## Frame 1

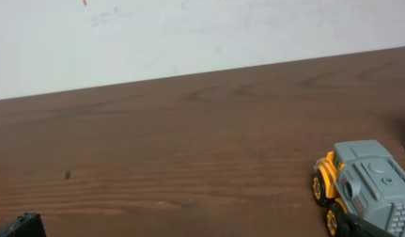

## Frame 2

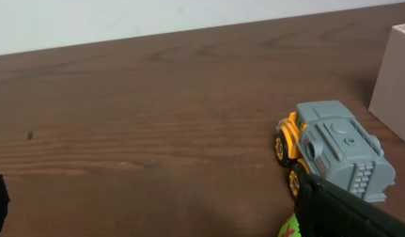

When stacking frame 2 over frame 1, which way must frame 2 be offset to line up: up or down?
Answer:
down
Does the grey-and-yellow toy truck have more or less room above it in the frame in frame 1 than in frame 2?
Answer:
more
